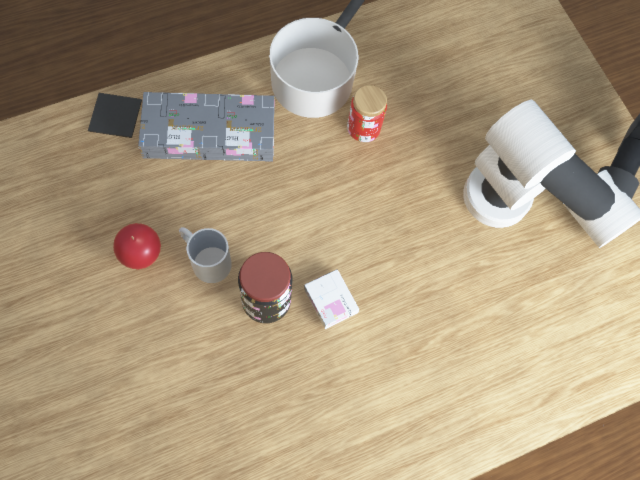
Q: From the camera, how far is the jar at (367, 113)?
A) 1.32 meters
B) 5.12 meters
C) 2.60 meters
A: A) 1.32 meters
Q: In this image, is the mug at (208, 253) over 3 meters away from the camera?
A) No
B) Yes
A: A) No
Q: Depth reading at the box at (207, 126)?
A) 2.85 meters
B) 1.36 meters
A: B) 1.36 meters
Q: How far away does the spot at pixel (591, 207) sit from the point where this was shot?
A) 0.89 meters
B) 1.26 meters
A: B) 1.26 meters
